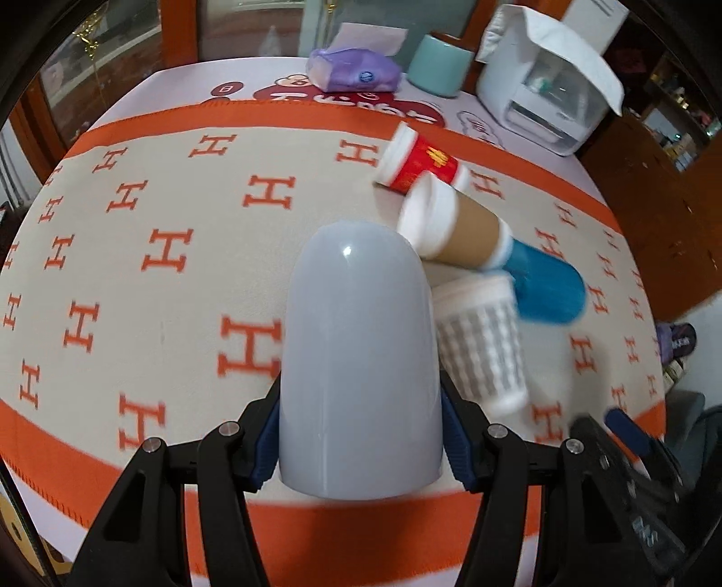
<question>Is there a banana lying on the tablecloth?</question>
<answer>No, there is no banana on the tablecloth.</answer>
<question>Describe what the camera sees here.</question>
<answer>A black gripper holds a smooth, pale grey cup-shaped object over a table covered by a cream cloth with orange H shapes and an orange border. Several cups lie or stand together to the right of the held object. A purple tissue pack, a teal container and a white box-like dispenser sit at the far edge of the table.</answer>
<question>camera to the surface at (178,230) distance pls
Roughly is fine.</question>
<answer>The camera is 0.20 metres from the surface at (178,230).</answer>
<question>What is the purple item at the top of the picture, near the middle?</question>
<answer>A pack of tissues.</answer>
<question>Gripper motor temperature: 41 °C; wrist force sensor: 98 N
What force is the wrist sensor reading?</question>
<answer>The wrist force sensor reads 98 N.</answer>
